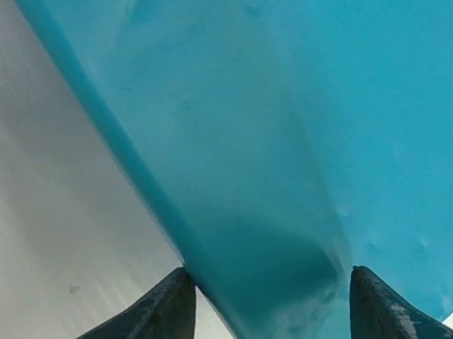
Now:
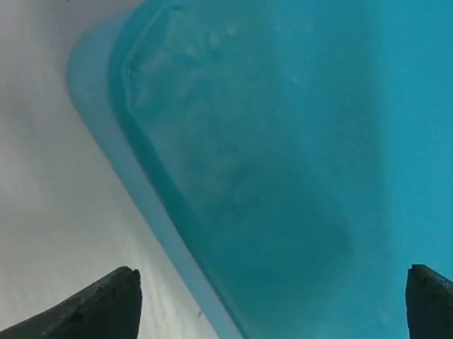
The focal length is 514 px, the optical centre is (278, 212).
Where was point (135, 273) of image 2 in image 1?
on the gripper
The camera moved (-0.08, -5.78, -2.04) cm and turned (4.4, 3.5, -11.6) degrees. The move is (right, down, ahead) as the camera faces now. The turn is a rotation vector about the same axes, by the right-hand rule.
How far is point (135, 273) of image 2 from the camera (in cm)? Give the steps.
In image 1: it moves with the camera, so can't triangulate
Depth ≈ 14.6 cm
